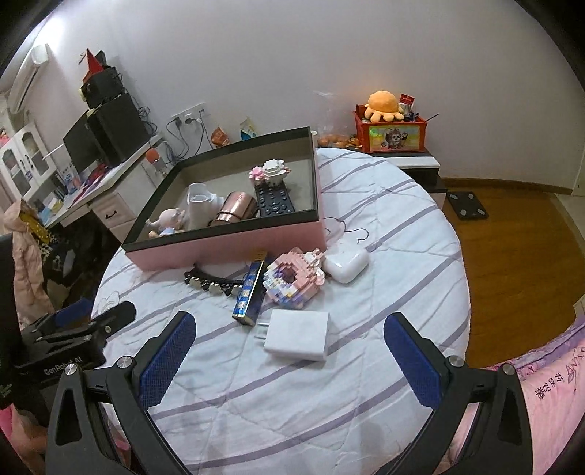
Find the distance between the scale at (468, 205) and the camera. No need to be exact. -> 1070 mm
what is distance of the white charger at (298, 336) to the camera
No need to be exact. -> 169 mm
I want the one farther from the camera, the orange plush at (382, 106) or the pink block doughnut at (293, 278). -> The orange plush
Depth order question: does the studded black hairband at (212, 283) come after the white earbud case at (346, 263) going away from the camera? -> Yes
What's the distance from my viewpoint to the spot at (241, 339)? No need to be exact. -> 199 mm
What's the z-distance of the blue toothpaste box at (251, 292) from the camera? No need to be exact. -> 211 mm
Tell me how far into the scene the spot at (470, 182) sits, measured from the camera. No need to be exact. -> 1144 mm
